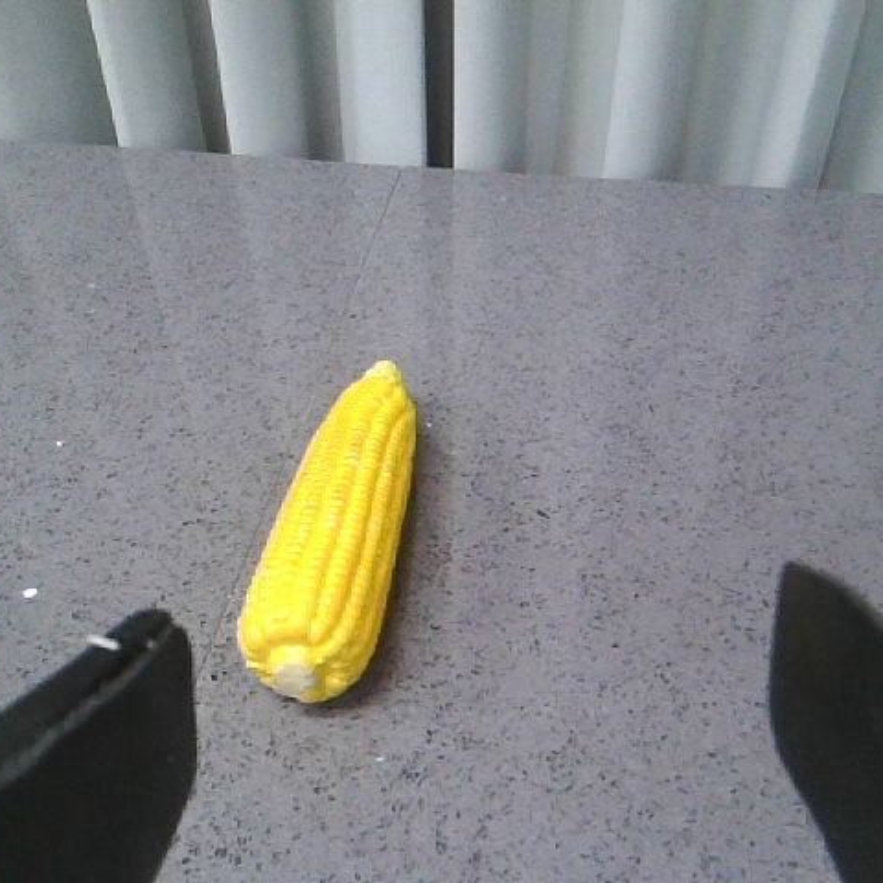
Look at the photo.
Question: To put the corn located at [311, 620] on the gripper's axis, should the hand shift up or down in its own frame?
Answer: down

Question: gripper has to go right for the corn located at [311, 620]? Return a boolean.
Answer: false

